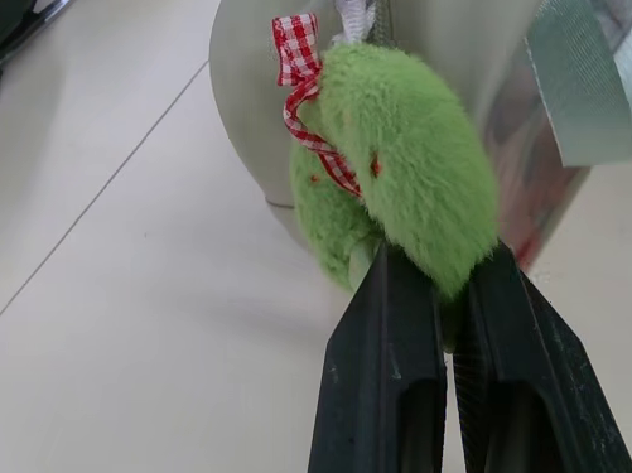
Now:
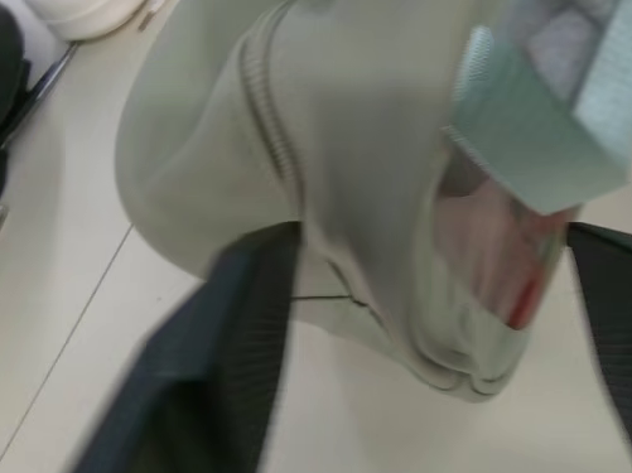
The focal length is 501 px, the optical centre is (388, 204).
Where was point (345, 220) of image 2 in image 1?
moved
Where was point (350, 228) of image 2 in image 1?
moved
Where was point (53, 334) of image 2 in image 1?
[30, 253]
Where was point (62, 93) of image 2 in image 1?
[69, 23]
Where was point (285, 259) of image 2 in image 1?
on the gripper
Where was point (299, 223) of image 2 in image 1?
moved
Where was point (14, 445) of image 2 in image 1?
out of view
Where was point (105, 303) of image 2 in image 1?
[91, 228]
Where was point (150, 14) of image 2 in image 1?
out of view
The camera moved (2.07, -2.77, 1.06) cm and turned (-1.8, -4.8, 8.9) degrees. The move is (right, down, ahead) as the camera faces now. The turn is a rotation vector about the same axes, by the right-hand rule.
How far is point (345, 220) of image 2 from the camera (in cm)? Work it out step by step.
Match in image 1: it moved, so can't triangulate
Depth ≈ 9.9 cm
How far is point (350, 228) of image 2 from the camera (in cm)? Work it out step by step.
Match in image 1: it moved, so can't triangulate
Depth ≈ 9.9 cm
